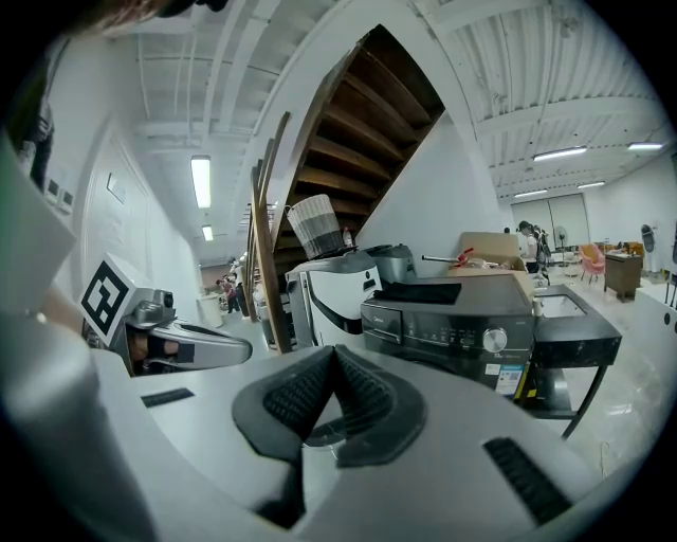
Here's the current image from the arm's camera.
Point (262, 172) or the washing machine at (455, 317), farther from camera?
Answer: point (262, 172)
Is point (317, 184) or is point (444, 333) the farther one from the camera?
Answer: point (317, 184)
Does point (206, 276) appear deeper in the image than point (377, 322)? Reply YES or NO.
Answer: YES
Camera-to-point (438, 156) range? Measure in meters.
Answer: 1.42
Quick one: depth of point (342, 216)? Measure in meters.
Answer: 2.07
